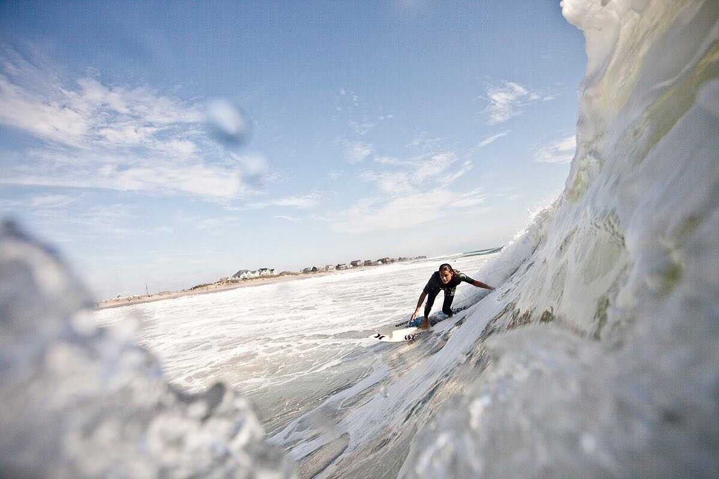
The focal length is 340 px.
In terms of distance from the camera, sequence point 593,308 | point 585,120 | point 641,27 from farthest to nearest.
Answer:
point 585,120 → point 641,27 → point 593,308

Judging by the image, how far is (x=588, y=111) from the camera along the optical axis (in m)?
2.45

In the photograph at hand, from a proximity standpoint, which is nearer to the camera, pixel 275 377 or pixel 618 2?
pixel 618 2

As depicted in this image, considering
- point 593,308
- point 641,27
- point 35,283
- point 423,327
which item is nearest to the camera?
point 35,283

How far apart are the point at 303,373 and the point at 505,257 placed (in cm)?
500

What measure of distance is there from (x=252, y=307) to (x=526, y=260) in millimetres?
11839

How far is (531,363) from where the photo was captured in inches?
40.0

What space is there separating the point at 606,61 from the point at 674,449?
2.50m

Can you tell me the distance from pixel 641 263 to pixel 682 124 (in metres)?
0.53

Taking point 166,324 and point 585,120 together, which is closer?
point 585,120

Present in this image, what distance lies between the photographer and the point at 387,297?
11.1m

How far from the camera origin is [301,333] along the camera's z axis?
7.34m

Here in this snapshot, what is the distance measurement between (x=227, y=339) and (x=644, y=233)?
8336mm

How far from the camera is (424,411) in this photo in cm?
187

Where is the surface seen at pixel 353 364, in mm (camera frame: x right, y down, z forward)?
(-87, 1728, 4676)

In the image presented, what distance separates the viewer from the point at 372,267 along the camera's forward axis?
5684 cm

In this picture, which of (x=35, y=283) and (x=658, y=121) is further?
(x=658, y=121)

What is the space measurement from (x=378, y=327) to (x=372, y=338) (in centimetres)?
82

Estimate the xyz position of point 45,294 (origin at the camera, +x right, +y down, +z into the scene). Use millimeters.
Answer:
(-680, 119, 732)

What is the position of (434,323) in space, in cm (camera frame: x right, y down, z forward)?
(132, 148, 600)

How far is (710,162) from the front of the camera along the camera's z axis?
0.84 m

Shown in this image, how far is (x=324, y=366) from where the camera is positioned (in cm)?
484

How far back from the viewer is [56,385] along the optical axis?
65cm
